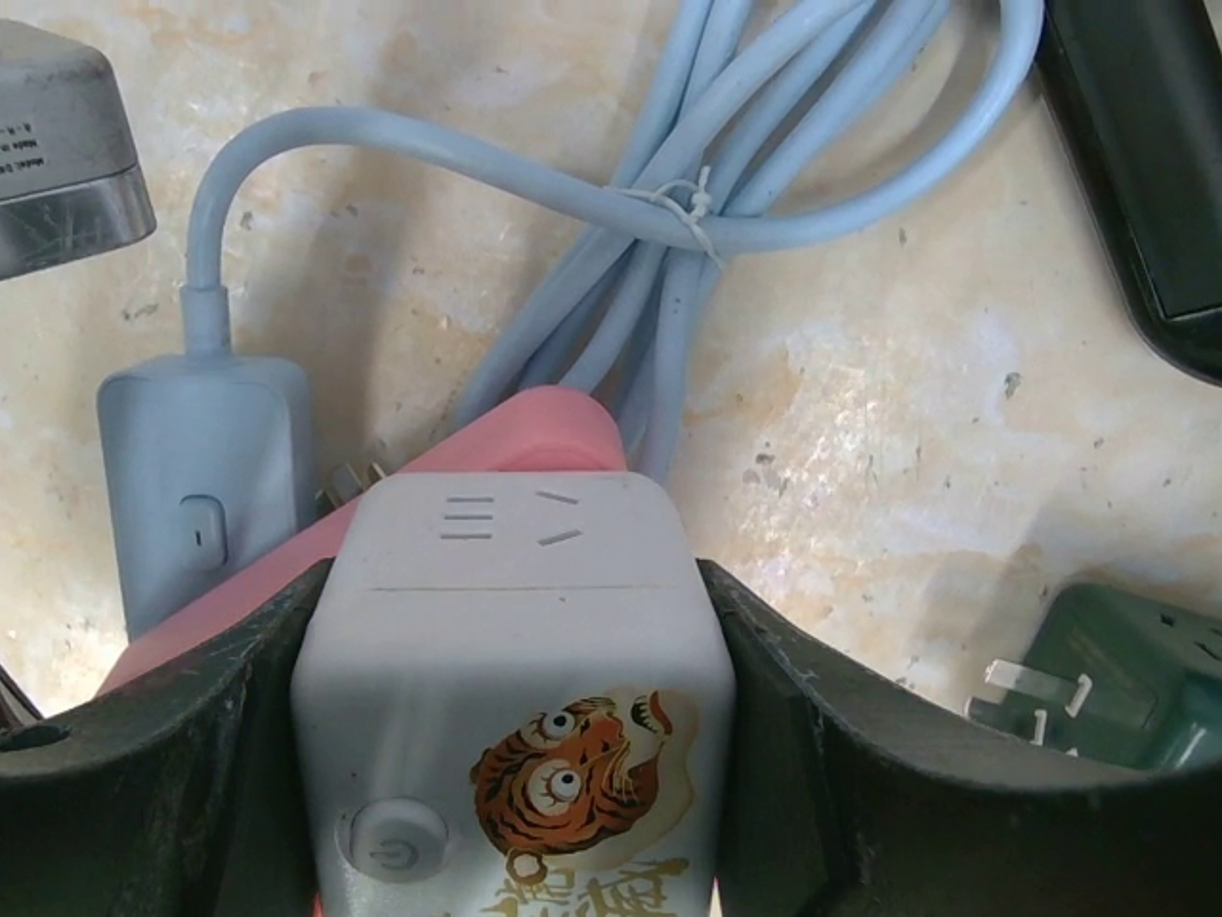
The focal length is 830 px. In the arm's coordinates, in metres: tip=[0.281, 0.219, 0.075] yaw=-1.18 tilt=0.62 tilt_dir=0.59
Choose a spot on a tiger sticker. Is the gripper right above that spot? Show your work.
Tiger sticker: at (581, 782)
Where the gripper would land: (522, 578)
Gap right in the image ≈ 0.015 m
Gap up in the image ≈ -0.007 m
Image right, in the arm's axes = (cos(yaw), sin(yaw)) = (cos(-1.18), sin(-1.18)) = (0.381, -0.925)
Image up, in the arm's axes = (-sin(yaw), cos(yaw)) = (0.925, 0.381)
Move = gap right × image right + gap up × image up = 0.015 × (0.381, -0.925) + (-0.007) × (0.925, 0.381) = (-0.001, -0.017) m
Goal = tip + move = (0.281, 0.219) + (-0.001, -0.017) = (0.280, 0.202) m
Length of the move = √((-0.001)² + (-0.017)²) = 0.017 m
Lined up (within 0.02 m)? 0.017 < 0.02, so yes
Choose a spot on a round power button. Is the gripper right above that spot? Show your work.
Round power button: at (400, 831)
Where the gripper would land: (522, 578)
Gap right in the image ≈ -0.007 m
Gap up in the image ≈ -0.014 m
Image right, in the arm's axes = (cos(yaw), sin(yaw)) = (cos(-1.18), sin(-1.18)) = (0.381, -0.925)
Image up, in the arm's axes = (-sin(yaw), cos(yaw)) = (0.925, 0.381)
Move = gap right × image right + gap up × image up = -0.007 × (0.381, -0.925) + (-0.014) × (0.925, 0.381) = (-0.016, 0.001) m
Goal = tip + move = (0.281, 0.219) + (-0.016, 0.001) = (0.265, 0.220) m
Length of the move = √((-0.016)² + 0.001²) = 0.016 m
Lined up (within 0.02 m)? 0.016 < 0.02, so yes
